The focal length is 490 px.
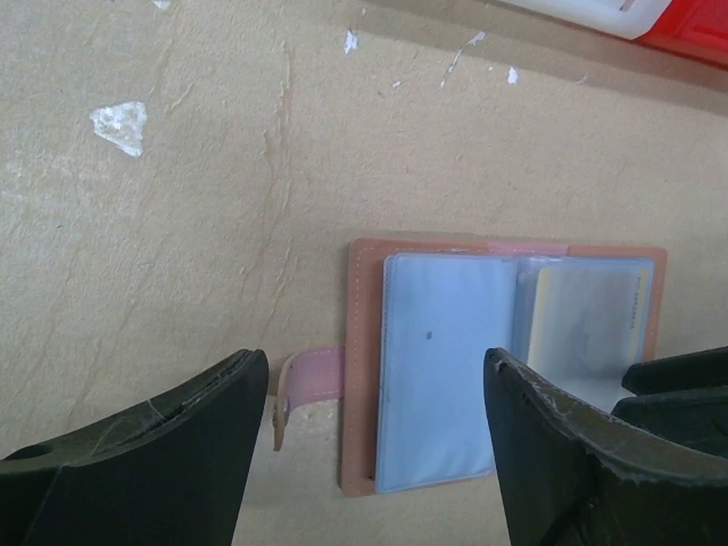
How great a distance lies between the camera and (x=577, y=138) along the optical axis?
21.5 cm

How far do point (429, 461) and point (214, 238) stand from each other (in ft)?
0.394

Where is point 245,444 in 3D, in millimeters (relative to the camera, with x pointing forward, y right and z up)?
(127, -30, -44)

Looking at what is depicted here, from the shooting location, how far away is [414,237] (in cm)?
19.6

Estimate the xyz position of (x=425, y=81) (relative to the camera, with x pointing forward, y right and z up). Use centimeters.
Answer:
(19.2, 2.5, 7.6)

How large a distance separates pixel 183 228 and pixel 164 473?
10.4 centimetres

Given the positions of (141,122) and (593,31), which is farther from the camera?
(593,31)

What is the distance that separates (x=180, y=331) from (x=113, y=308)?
22 mm

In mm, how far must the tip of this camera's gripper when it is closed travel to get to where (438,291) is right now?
55

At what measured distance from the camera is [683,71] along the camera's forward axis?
230mm

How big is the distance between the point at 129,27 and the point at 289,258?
0.296 ft

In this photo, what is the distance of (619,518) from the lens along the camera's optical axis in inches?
2.28

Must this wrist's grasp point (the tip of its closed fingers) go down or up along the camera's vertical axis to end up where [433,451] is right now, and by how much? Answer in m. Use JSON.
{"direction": "down", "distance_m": 0.046}

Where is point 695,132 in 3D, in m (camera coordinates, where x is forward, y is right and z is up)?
(0.236, 0.169, 0.071)

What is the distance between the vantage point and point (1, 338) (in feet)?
0.523

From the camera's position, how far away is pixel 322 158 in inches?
7.22

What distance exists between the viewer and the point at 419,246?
19.7cm

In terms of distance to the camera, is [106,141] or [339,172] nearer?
[106,141]

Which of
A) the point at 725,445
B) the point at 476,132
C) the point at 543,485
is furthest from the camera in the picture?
the point at 476,132

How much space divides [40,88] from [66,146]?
18 mm

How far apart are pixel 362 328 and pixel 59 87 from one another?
127 mm

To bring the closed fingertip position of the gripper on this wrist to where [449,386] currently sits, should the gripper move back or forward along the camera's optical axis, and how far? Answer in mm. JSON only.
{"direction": "forward", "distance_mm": 50}

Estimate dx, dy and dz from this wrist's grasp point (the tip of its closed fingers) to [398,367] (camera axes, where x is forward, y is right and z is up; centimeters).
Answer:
(3.8, 1.1, -1.0)

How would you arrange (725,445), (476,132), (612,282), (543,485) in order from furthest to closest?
(612,282)
(476,132)
(725,445)
(543,485)

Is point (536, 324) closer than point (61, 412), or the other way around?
point (61, 412)

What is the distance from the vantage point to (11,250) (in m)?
0.158

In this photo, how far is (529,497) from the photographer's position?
9.7cm
